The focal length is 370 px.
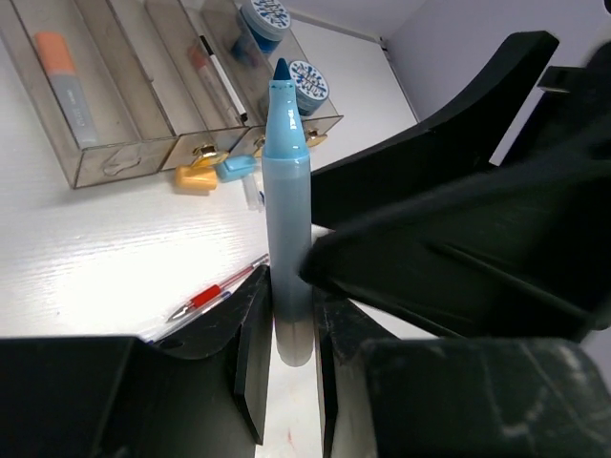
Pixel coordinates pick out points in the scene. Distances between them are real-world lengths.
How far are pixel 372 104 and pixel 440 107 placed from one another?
193 mm

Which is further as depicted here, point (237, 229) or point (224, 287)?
point (237, 229)

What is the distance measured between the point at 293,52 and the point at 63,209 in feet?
1.142

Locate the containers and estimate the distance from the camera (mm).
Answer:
(124, 162), 314 mm

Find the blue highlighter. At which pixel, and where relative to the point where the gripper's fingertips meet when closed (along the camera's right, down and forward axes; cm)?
(286,191), offset (0.0, -2.9, -4.1)

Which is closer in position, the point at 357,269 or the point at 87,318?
the point at 357,269

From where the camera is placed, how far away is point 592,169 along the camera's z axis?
92 mm

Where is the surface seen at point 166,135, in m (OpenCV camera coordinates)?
(-0.127, -0.089, 0.332)

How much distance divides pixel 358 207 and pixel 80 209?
10.58 inches

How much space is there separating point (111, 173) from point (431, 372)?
0.348 metres

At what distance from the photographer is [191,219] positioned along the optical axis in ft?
1.217

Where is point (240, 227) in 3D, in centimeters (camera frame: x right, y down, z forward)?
(-7.3, -0.8, 40.2)

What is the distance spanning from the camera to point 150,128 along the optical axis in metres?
0.351

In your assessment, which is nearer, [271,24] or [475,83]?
[475,83]

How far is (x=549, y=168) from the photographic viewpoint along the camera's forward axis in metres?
0.096

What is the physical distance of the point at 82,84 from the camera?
0.353m

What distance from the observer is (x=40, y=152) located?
31.1 cm

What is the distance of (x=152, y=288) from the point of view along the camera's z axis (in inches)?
12.74

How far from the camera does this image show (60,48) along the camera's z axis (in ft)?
1.116
